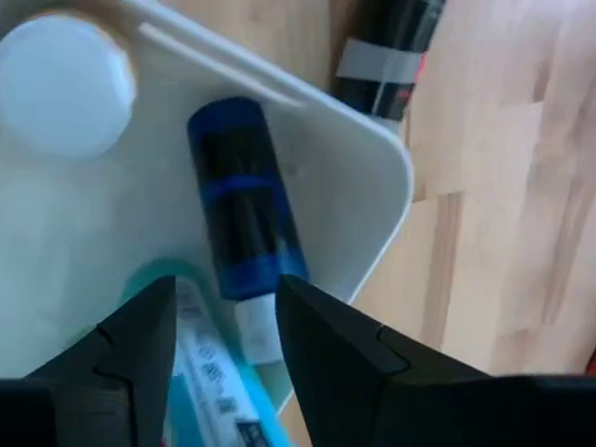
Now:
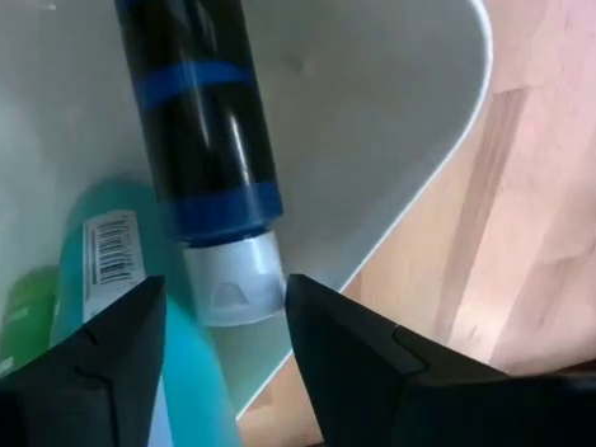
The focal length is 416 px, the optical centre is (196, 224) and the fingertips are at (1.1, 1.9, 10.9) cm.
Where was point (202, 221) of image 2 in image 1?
[245, 280]
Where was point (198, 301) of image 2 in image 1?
[244, 343]
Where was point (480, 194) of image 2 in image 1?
[441, 273]
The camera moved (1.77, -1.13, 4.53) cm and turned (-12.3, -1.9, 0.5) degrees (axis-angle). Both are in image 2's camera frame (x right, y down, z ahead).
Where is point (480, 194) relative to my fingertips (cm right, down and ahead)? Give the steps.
In image 1: (441, 273)
Lens distortion: small, but there's too little parallax to triangulate reliably
Estimated depth ≈ 21.3 cm
Right of the camera ≈ 14.8 cm
Down from the camera ≈ -1.5 cm
From the fingertips = (right, down, depth) - fingertips = (14.8, -1.5, 21.3) - (1.1, 1.9, 10.9) = (13.7, -3.4, 10.4) cm
If I closed now, would that point be between the fingertips? no
